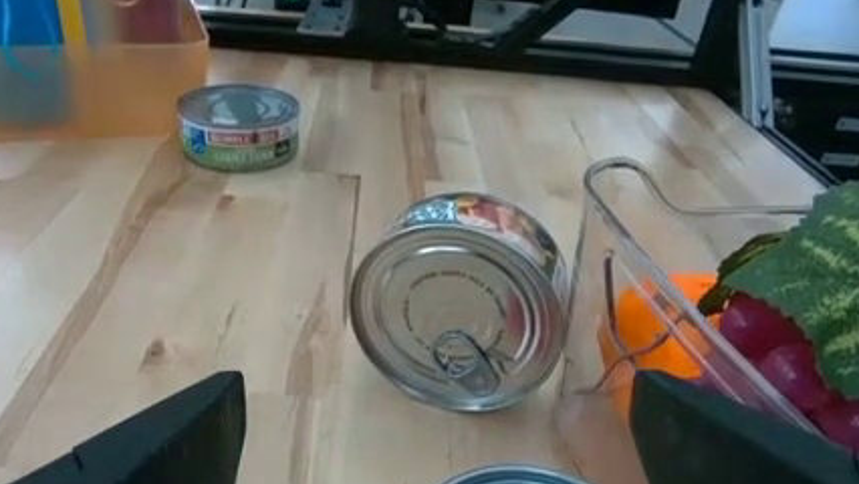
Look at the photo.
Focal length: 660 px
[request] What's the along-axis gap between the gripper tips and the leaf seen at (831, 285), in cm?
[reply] Something like 5.0 cm.
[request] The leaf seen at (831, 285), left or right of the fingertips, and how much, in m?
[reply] 0.098 m right or so.
